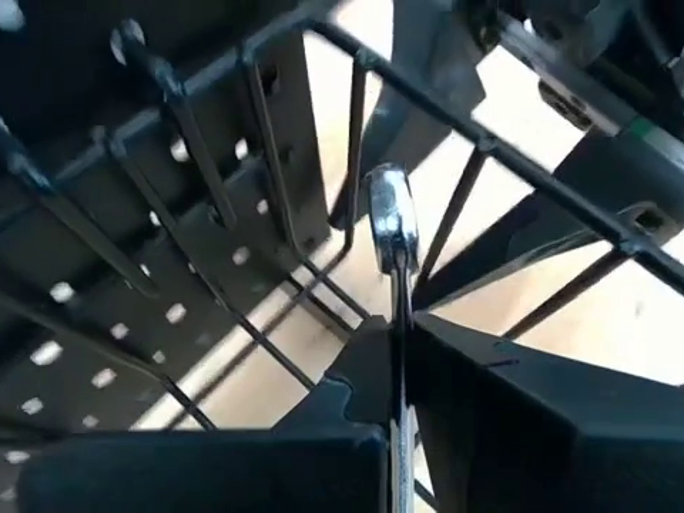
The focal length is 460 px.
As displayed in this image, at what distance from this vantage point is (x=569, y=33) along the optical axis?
0.366ft

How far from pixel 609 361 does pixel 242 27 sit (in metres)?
0.184

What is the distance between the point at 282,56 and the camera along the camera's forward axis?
0.133m

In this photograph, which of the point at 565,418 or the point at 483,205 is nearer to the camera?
the point at 565,418

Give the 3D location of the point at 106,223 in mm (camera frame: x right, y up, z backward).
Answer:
(-61, 9, -122)

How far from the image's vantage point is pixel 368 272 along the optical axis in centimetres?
20.9

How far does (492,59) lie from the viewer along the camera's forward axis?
0.889 ft

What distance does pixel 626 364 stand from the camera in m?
0.186

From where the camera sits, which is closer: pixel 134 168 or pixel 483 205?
pixel 134 168

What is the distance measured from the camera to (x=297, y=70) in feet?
0.460

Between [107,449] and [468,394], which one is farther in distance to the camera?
[468,394]

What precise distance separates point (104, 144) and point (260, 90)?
0.044 m

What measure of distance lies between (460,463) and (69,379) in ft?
0.412

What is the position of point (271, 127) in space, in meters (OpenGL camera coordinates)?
(-0.021, 0.040, -0.143)

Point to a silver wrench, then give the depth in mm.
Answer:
(389, 214), 91 mm

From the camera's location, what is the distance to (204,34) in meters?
0.112

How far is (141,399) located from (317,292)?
3.15 inches

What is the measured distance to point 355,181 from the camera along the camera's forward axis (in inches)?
6.34
